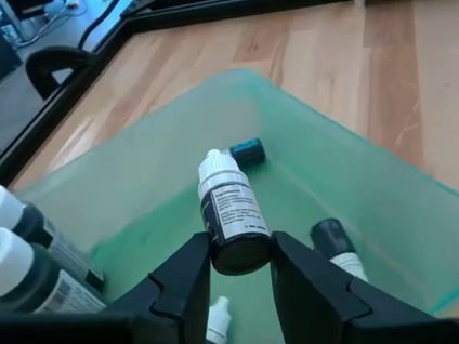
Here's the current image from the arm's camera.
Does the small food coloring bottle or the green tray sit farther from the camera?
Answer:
The green tray.
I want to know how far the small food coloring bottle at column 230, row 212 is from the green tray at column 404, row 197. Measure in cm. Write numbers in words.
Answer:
Ten centimetres.
